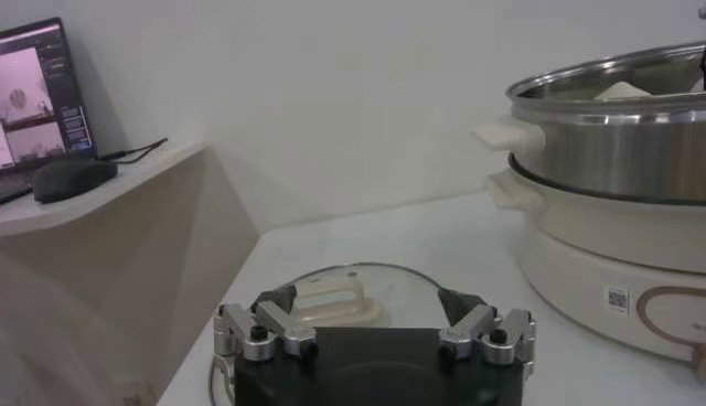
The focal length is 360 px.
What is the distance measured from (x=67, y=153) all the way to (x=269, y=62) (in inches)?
15.93

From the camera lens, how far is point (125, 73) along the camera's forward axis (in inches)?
25.97

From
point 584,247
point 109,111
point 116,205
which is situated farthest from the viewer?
point 116,205

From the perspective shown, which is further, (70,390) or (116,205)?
(70,390)

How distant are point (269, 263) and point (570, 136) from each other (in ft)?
1.577

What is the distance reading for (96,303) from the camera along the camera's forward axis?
0.860m

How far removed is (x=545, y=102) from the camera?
11.41 inches

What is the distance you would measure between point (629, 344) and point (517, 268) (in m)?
0.147

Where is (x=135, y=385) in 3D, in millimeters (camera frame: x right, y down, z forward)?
(-588, 484, 961)

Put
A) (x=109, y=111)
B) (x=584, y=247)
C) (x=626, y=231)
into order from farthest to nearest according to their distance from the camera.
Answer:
(x=109, y=111) → (x=584, y=247) → (x=626, y=231)

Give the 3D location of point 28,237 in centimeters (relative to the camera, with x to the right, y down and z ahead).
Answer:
(-73.1, 7.4, 80.3)

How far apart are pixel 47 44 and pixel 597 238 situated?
86.5 centimetres

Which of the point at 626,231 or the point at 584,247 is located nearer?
the point at 626,231

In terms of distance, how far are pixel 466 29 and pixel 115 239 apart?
0.819 meters

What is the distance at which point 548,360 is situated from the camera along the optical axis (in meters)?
0.328

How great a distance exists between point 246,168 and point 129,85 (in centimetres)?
25.9

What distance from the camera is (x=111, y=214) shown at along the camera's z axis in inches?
30.17

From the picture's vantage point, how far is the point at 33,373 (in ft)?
3.183

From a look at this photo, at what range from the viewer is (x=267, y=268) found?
59.4 cm

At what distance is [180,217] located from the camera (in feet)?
2.489

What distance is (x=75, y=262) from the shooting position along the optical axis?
2.684ft

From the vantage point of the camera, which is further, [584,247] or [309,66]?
[309,66]

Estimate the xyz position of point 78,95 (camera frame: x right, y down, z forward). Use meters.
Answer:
(-0.489, -0.193, 0.637)
